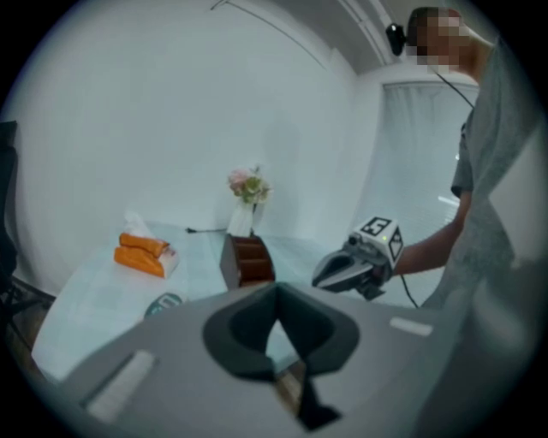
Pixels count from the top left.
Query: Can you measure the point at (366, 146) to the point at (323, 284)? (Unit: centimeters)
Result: 110.1 cm
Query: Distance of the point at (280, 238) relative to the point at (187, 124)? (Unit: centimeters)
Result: 81.1 cm
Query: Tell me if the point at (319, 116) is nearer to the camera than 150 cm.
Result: Yes
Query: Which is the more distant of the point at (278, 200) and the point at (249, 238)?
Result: The point at (278, 200)
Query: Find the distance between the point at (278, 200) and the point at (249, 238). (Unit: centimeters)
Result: 43.3 cm
